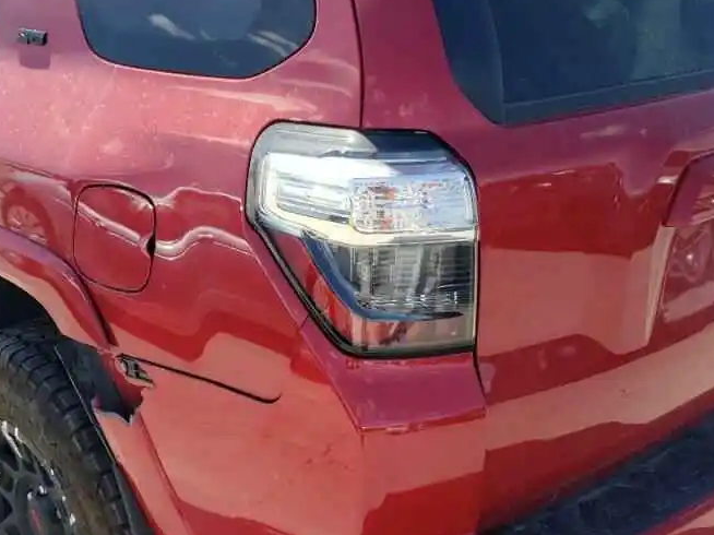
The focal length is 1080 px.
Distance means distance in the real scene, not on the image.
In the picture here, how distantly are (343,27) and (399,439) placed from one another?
657mm

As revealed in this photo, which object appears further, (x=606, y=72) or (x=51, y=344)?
(x=51, y=344)

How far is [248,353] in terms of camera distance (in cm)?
181

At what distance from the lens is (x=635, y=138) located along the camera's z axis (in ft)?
6.23

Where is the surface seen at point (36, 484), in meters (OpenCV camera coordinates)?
(-0.71, 0.48, 2.42)

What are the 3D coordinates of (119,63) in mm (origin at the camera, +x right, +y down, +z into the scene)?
(-460, -394, 2061)

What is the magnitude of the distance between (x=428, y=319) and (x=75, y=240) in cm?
73

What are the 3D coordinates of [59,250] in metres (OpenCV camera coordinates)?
(-0.58, -0.03, 2.10)

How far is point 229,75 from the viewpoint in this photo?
1.86m

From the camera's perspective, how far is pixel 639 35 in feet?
6.72

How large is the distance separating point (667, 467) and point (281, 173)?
0.97 m

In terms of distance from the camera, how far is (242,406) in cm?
185

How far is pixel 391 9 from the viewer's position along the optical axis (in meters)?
1.71

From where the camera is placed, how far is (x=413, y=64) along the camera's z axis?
1708 mm

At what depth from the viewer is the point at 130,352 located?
201 centimetres

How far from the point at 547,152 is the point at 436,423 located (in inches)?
18.7

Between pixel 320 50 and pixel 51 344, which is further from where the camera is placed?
pixel 51 344

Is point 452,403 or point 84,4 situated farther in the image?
point 84,4

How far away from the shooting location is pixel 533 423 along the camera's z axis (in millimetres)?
1861

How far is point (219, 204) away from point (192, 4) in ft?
1.37

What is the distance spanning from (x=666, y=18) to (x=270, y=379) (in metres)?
1.06
